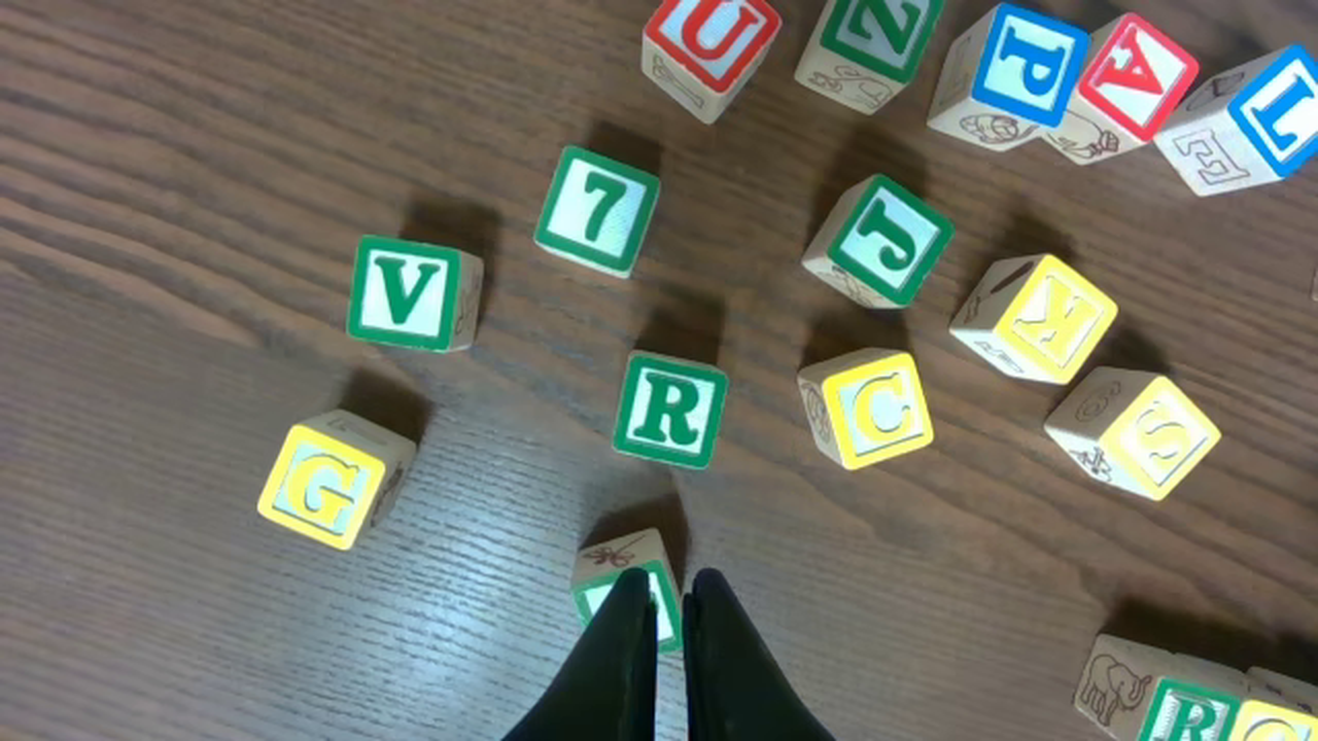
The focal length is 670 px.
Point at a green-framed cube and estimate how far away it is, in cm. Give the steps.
Pixel: (598, 215)
Edge pixels: (581, 262), (615, 160)
Apparent size = √((615 - 581)² + (262 - 160)²) = 108 px
True size ≈ 3.1 cm
Depth = focal length · true size / apparent size = 670 · 3.1 / 108 = 19.2 cm
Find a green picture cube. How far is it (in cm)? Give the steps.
Pixel: (414, 305)
Edge pixels: (354, 285), (478, 306)
Apparent size = √((478 - 354)² + (306 - 285)²) = 126 px
True size ≈ 3.5 cm
Depth = focal length · true size / apparent size = 670 · 3.5 / 126 = 18.6 cm
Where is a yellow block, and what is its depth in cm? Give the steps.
Pixel: (880, 422)
Edge pixels: (832, 426), (924, 395)
Apparent size = √((924 - 832)² + (426 - 395)²) = 97 px
True size ≈ 3.0 cm
Depth = focal length · true size / apparent size = 670 · 3.0 / 97 = 20.7 cm
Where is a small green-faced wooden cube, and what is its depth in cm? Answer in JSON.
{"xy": [633, 552], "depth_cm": 21.5}
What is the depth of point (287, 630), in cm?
22.9
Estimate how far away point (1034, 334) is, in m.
0.203
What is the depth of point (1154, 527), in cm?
24.2
